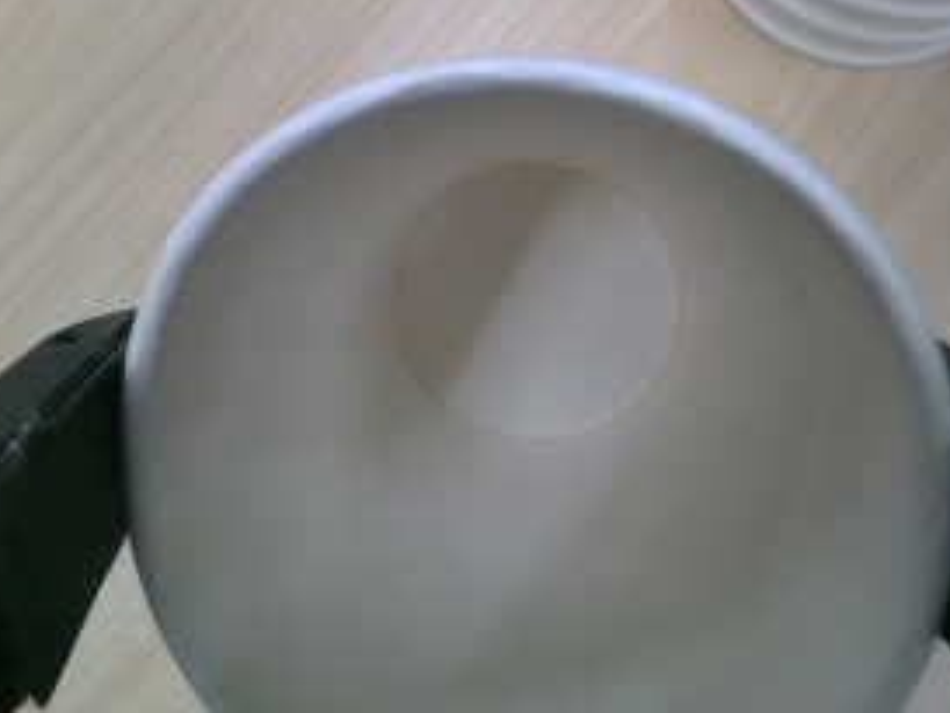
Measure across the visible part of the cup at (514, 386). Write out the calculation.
True size ≈ 7.9 cm
Edges: (127, 386), (948, 386)
Apparent size = 948 - 127 = 821 px
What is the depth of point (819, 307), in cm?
8.0
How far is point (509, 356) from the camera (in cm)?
14.1
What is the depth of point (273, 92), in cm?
19.6
